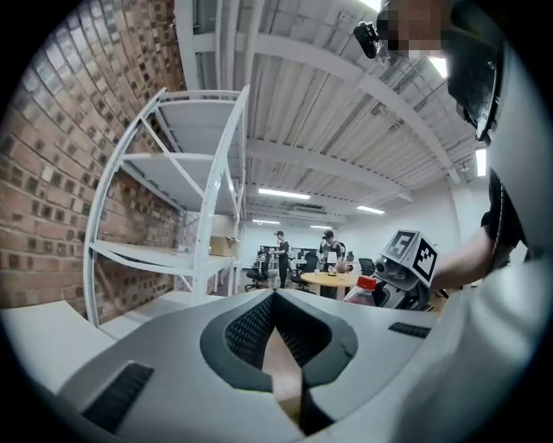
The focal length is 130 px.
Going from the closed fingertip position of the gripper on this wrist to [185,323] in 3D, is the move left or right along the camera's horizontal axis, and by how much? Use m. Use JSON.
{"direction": "left", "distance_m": 0.052}

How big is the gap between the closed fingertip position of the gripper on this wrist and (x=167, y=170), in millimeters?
760

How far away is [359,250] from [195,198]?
5670 millimetres

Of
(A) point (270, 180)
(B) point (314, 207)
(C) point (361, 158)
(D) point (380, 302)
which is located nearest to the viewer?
(D) point (380, 302)

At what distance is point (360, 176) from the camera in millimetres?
2556

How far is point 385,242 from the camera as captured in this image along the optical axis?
12.495ft

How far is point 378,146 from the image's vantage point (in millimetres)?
1886

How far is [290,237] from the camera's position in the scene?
16.777 ft

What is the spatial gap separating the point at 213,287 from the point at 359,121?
4303mm

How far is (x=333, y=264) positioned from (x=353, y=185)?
2535 millimetres

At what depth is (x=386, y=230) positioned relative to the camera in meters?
3.874

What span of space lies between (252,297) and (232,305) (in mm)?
20

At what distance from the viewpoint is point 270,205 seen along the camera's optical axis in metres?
5.061

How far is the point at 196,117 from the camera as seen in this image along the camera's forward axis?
0.637 m

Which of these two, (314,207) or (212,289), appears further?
(314,207)

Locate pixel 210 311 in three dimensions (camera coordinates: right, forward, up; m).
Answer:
(-0.038, 0.061, -0.053)

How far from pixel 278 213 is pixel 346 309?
16.475 feet

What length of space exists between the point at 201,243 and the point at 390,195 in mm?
5118

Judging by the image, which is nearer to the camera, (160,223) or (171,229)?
(160,223)

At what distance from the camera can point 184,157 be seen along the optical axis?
44.6 cm

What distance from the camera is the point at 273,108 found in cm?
153.5

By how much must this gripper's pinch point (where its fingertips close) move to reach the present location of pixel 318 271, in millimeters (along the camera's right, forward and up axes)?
(675, 1877, -782)

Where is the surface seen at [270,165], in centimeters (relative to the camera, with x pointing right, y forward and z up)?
(-12.5, 285.3, 123.9)

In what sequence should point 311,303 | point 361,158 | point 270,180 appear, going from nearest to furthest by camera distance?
point 311,303 < point 361,158 < point 270,180

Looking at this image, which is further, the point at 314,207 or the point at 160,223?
the point at 314,207

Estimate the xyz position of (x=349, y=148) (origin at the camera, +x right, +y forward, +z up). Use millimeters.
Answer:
(1382, 2101, 1353)

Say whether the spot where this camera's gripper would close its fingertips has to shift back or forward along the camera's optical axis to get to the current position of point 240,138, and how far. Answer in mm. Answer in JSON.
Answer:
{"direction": "forward", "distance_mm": 689}
